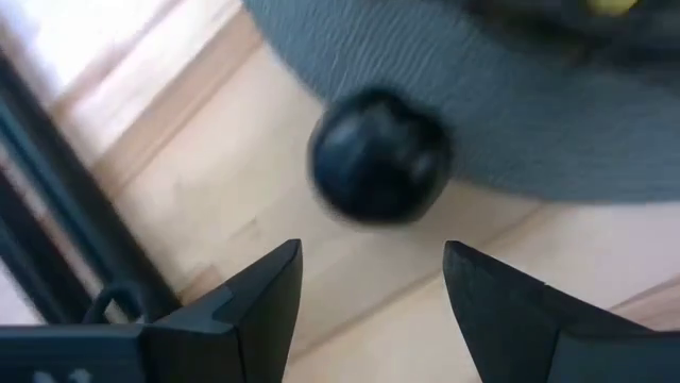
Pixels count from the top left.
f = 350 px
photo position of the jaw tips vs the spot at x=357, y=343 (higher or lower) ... higher
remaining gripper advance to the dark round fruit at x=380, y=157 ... 2 cm
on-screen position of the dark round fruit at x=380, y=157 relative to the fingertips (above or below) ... above
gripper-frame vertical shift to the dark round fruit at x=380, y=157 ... up: 3 cm
